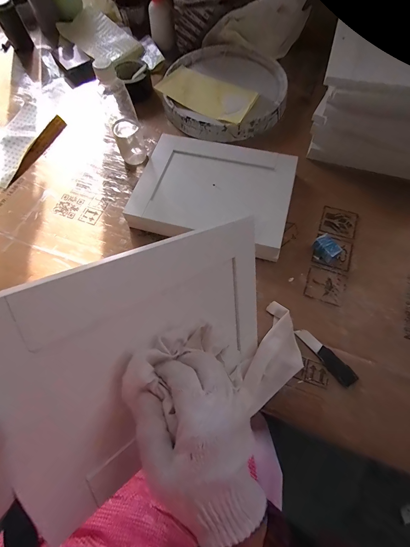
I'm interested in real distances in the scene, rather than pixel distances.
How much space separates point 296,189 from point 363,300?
0.805 ft

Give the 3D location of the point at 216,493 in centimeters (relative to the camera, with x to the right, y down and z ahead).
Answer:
(0.9, 16.4, 19.2)

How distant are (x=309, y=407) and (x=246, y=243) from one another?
25.2cm

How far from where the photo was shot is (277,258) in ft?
1.495

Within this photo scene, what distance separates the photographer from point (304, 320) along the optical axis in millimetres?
417

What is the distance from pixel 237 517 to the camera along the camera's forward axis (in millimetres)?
194

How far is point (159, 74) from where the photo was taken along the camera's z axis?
0.664 m

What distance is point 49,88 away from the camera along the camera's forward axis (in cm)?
65.7

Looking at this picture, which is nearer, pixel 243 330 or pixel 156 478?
pixel 156 478

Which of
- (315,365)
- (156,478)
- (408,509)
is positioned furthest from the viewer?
(408,509)

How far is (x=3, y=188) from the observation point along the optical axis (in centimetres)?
54.4

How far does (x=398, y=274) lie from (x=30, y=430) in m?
0.539

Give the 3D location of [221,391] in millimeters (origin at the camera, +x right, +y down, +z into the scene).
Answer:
(14, 102, 221)

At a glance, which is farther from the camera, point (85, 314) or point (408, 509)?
point (408, 509)

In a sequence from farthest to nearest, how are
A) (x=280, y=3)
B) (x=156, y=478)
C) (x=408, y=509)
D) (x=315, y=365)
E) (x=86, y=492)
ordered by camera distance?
(x=408, y=509)
(x=280, y=3)
(x=315, y=365)
(x=86, y=492)
(x=156, y=478)

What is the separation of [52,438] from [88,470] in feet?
0.161

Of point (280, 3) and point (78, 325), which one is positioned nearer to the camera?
point (78, 325)

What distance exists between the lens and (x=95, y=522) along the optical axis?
0.924 feet

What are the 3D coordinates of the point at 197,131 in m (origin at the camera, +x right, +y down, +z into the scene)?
(-0.017, -0.312, 0.567)

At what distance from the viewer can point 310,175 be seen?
530 millimetres

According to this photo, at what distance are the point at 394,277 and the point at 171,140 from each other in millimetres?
493

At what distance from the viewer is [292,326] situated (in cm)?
40.7

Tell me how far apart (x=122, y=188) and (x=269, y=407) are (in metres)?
0.488
